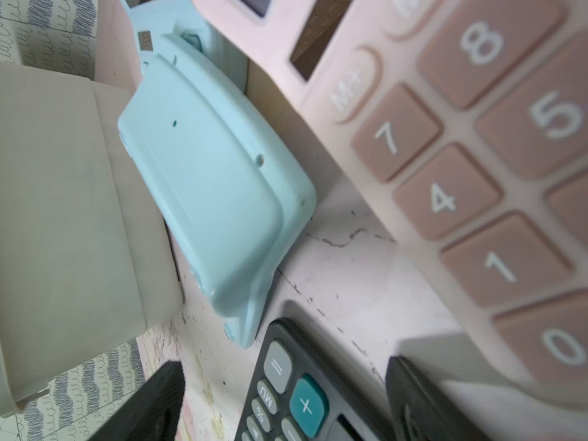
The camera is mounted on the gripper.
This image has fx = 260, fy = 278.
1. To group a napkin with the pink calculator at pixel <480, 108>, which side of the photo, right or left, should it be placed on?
right
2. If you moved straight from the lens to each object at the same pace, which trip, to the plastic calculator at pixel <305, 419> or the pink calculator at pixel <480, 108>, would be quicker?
the pink calculator
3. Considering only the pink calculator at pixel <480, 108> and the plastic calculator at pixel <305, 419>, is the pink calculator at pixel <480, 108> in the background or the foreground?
the foreground
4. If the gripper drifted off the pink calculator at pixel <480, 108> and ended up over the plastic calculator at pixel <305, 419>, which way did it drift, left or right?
left
